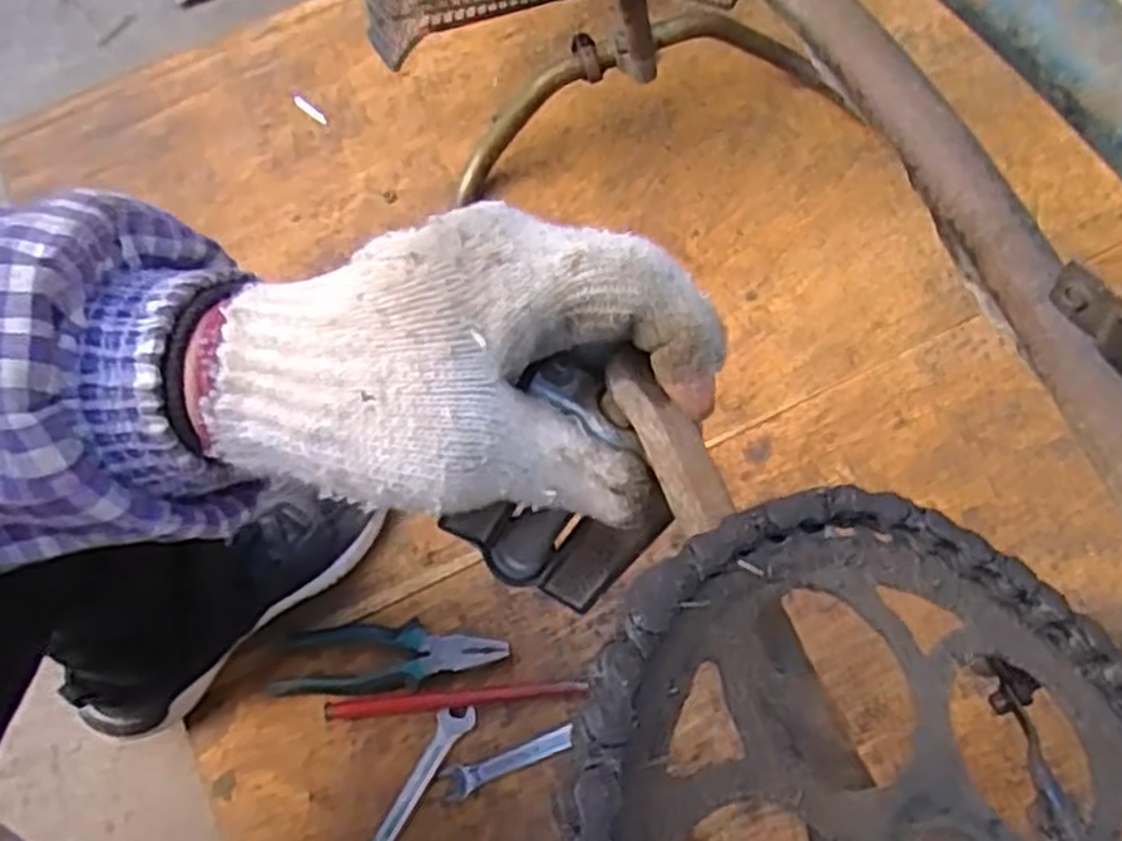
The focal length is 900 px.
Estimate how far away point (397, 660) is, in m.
0.74
